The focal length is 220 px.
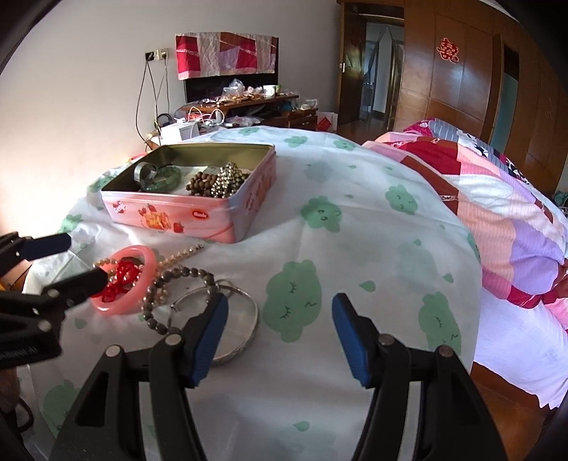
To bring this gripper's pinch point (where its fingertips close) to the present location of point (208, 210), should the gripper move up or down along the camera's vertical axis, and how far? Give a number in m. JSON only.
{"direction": "up", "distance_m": 0.063}

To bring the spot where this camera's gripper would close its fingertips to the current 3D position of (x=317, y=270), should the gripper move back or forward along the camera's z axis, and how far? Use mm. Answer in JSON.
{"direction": "forward", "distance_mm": 44}

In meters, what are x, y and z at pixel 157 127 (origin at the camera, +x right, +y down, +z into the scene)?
(-0.777, -0.741, 1.108)

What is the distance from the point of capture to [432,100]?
66.86 inches

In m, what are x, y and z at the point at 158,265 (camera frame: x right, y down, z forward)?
(-0.105, 0.021, 0.172)

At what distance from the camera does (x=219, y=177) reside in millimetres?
223

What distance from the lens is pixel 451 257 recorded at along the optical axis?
0.167 metres

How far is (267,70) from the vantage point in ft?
4.642

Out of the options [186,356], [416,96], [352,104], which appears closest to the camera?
[186,356]

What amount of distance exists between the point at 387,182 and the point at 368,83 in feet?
14.186

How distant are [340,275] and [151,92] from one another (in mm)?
1596

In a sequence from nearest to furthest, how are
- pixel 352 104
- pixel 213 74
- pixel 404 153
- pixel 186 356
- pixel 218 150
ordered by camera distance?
pixel 186 356
pixel 218 150
pixel 404 153
pixel 213 74
pixel 352 104

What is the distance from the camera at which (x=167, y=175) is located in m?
0.282

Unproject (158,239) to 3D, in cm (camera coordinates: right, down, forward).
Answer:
(-12.3, -0.2, 20.1)

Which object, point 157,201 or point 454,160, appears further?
point 454,160

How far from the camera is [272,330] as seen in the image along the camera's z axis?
13.7 cm

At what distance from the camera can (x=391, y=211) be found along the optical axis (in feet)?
0.744

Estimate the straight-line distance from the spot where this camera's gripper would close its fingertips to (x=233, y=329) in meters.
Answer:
0.039

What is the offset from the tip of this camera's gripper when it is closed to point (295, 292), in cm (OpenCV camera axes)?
(1.2, 0.2, 2.9)

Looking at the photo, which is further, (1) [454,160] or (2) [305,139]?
(1) [454,160]

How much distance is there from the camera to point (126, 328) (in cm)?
12.8

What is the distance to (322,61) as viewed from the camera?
1929 mm

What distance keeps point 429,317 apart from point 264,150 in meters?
0.269

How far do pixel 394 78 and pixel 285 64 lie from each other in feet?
10.598

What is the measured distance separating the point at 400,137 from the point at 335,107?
2416 millimetres

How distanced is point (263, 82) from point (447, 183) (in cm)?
171.3

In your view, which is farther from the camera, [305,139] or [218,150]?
[305,139]
